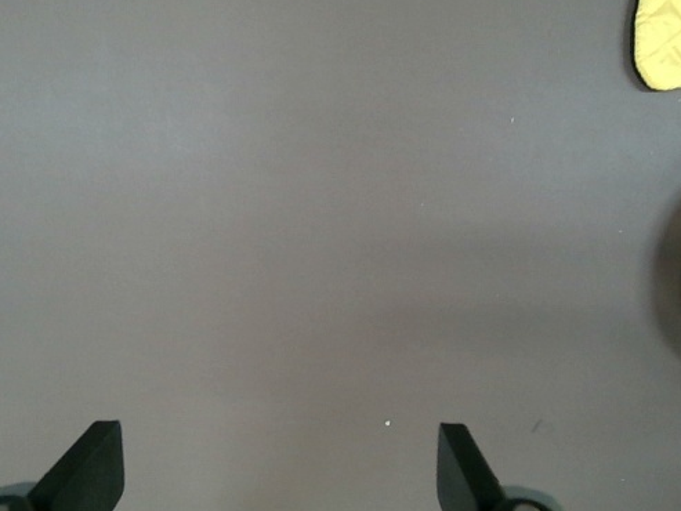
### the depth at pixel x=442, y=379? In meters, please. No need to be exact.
0.67 meters

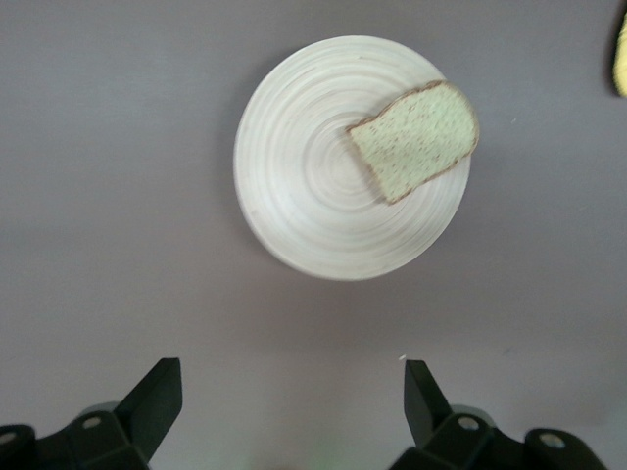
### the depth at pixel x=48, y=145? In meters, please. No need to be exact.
0.46 meters

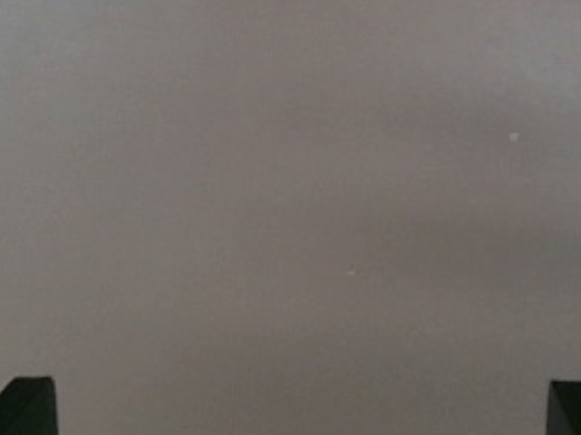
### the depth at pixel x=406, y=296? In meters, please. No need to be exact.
0.56 meters

